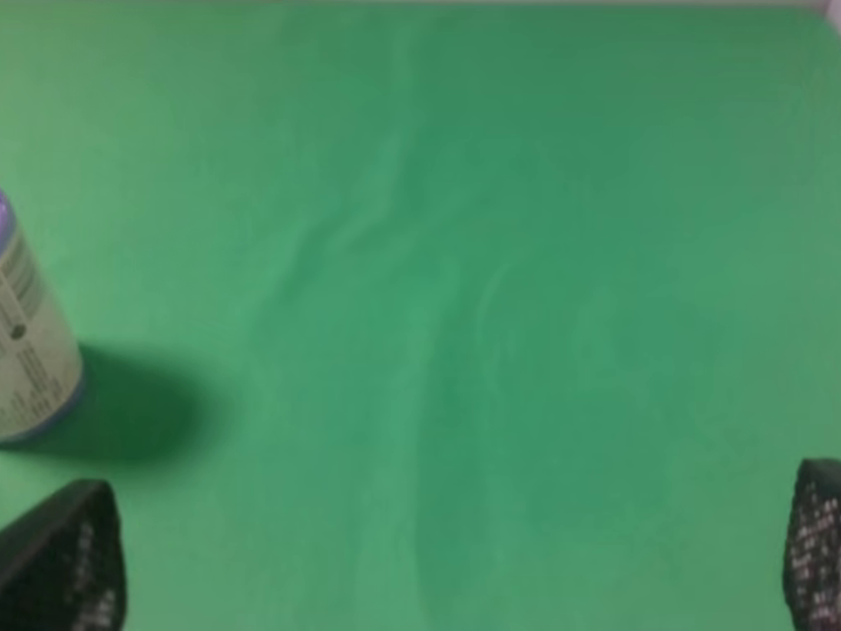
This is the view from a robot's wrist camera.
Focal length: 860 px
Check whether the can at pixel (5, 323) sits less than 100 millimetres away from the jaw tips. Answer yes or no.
no
